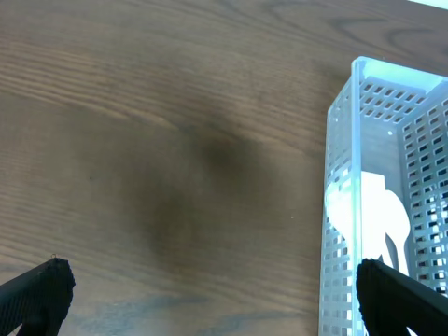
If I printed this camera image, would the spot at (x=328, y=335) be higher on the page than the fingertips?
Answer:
no
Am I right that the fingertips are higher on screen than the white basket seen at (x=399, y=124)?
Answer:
no
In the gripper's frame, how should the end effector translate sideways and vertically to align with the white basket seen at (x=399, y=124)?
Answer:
252 millimeters right, then 53 millimeters down
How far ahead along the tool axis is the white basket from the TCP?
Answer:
318 millimeters
